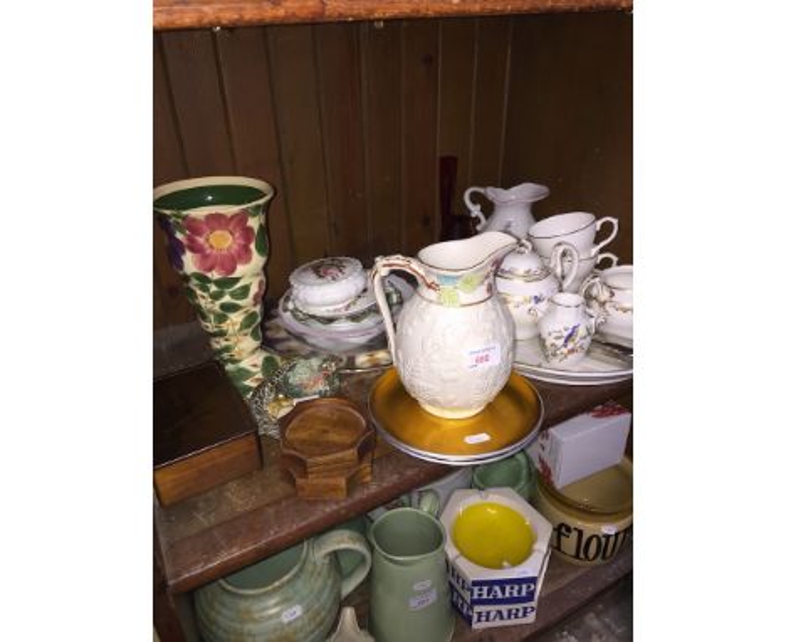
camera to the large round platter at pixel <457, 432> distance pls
89.7 centimetres
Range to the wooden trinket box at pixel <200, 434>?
84.0 centimetres
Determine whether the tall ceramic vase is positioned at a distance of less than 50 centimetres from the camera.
no
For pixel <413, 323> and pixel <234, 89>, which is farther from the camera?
pixel <234, 89>
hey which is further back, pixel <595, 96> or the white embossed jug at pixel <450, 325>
pixel <595, 96>
